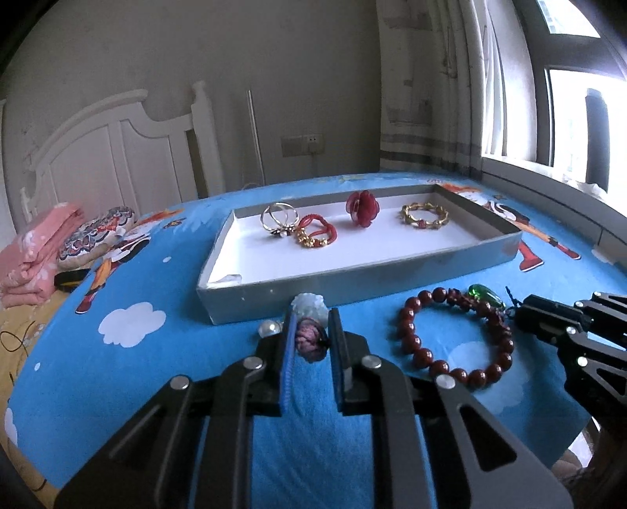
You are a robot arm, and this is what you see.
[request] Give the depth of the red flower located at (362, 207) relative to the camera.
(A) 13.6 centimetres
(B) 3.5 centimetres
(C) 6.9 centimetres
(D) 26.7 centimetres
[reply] (D)
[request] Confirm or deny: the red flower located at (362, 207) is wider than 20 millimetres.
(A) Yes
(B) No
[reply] (A)
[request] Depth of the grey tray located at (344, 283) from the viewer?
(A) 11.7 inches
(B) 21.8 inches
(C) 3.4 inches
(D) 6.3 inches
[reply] (D)
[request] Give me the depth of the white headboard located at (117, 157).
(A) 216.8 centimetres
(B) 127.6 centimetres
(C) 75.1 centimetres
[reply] (C)
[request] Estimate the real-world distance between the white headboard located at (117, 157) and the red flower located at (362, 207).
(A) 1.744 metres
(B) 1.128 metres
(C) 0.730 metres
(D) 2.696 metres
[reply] (B)
